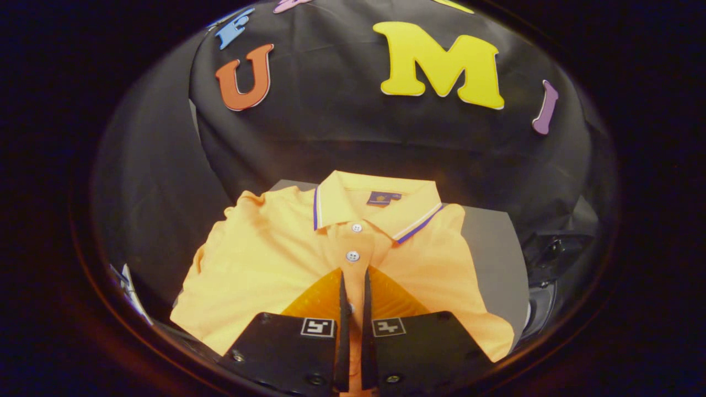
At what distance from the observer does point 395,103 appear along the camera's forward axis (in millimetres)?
384

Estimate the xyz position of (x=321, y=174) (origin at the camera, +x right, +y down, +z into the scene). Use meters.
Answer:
(-0.125, -0.105, 0.603)

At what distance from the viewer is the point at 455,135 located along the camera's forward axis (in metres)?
0.415

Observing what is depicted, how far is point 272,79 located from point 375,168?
47.5cm

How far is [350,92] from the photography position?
1.242 feet

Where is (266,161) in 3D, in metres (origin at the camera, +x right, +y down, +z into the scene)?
(-0.345, -0.171, 0.593)

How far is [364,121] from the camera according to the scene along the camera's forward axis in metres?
0.438

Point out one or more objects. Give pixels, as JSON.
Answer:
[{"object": "grey board", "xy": [496, 253]}, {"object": "striped collar", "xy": [380, 207]}, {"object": "orange polo shirt", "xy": [265, 259]}]

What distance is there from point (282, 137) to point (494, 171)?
73.3cm

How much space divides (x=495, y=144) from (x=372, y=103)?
0.403 metres

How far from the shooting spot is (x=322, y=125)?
18.28 inches

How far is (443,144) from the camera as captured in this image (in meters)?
0.447

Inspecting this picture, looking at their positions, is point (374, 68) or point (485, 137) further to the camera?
point (485, 137)

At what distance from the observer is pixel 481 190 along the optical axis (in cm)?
54.0

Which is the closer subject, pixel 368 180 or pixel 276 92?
pixel 368 180

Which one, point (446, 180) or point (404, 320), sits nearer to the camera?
point (404, 320)

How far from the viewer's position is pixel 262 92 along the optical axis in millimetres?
391

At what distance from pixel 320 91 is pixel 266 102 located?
18.9 cm
